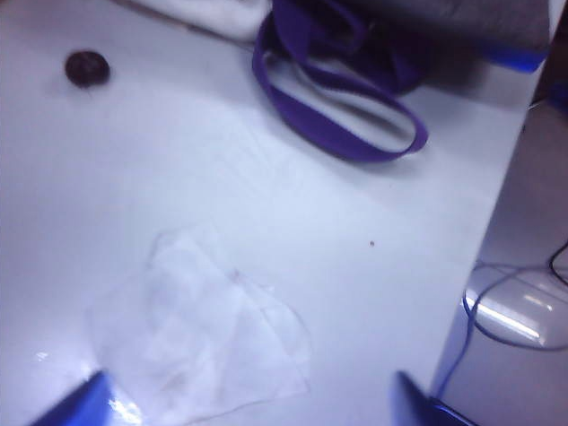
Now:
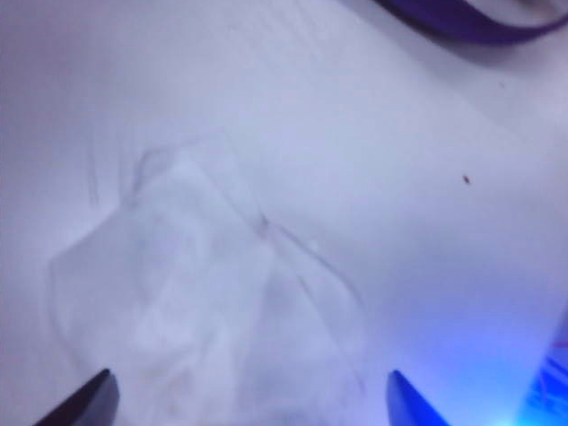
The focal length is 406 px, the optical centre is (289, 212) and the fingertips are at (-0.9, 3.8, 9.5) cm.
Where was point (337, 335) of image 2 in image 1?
[289, 350]
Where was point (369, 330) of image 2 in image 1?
[312, 345]
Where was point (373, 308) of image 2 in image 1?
[314, 330]
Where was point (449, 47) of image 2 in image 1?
[354, 165]
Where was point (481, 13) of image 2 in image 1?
[369, 145]
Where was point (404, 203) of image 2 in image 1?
[332, 259]
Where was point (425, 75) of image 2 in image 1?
[341, 181]
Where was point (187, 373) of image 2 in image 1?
[181, 376]
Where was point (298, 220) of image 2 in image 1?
[261, 273]
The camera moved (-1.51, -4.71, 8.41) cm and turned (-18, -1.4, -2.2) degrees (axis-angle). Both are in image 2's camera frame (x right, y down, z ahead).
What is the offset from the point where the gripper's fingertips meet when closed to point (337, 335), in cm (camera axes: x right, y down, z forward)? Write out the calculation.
Same point in image 1: (289, 350)
Lens distortion: small
Corrected for the turn = (289, 350) rotated by (18, 1.4, 2.2) degrees = (296, 218)
Parallax in y = 218 - 335 = -117 px
Pixels from centre = 218 - 212 = 6 px
Depth = (focal length × move down - pixels from centre × move ahead) / parallax = (406 × (-4.71) - 6 × 8.41) / (-117) = (-1912.26 - 50.46) / (-117) = -1962.72 / (-117) = 16.8 cm
Right of the camera = (x - centre x) × depth / focal length = (337 - 289) × 16.8 / 406 = 2.0 cm
Down from the camera = (y - centre y) × depth / focal length = (335 - 212) × 16.8 / 406 = 5.1 cm
From the fingertips = (right, down, depth) - fingertips = (2.0, 5.1, 16.8) - (-0.9, 3.8, 9.5) = (2.9, 1.3, 7.3) cm
Between the fingers? no
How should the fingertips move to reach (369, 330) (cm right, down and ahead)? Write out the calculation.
Same point in image 1: (312, 345)
Lens distortion: small
Corrected for the turn = (312, 345) rotated by (18, 1.4, 2.2) degrees = (318, 214)
Parallax in y = 214 - 330 = -116 px
Pixels from centre = 214 - 212 = 2 px
Depth = (focal length × move down - pixels from centre × move ahead) / parallax = (406 × (-4.71) - 2 × 8.41) / (-116) = (-1912.26 - 16.82) / (-116) = -1929.08 / (-116) = 16.6 cm
Right of the camera = (x - centre x) × depth / focal length = (369 - 289) × 16.6 / 406 = 3.3 cm
Down from the camera = (y - centre y) × depth / focal length = (330 - 212) × 16.6 / 406 = 4.8 cm
From the fingertips = (right, down, depth) - fingertips = (3.3, 4.8, 16.6) - (-0.9, 3.8, 9.5) = (4.2, 1.0, 7.1) cm
Between the fingers? no
